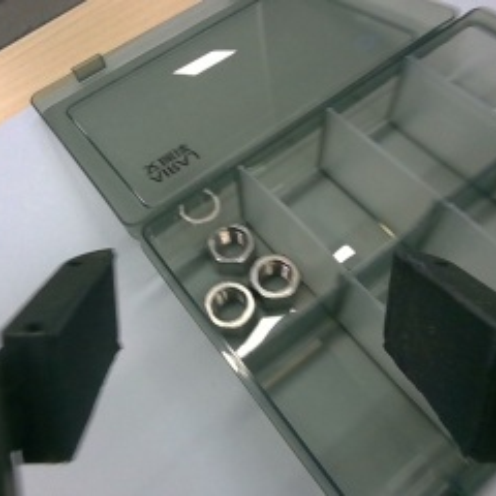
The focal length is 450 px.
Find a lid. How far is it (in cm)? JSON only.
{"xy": [166, 118], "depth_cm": 25.2}
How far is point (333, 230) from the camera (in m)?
0.212
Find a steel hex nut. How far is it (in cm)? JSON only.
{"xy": [230, 242], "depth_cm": 20.8}
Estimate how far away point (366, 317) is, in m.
0.164
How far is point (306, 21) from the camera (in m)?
0.279
